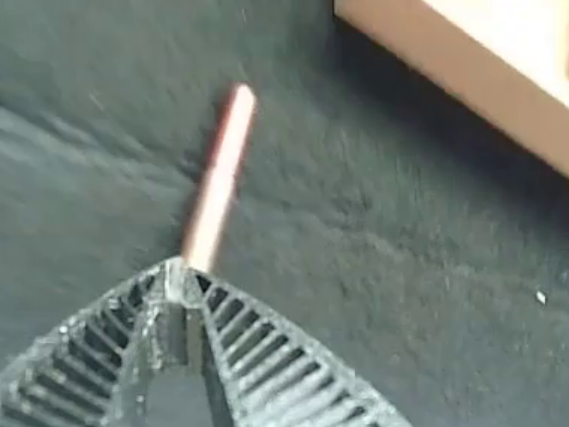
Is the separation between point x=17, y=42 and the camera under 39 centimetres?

yes

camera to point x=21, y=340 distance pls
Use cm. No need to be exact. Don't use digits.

eighteen centimetres

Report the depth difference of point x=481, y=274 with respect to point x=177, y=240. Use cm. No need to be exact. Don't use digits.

four centimetres

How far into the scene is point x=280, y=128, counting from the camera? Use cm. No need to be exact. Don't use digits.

twenty-one centimetres

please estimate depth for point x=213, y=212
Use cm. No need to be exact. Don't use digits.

nineteen centimetres

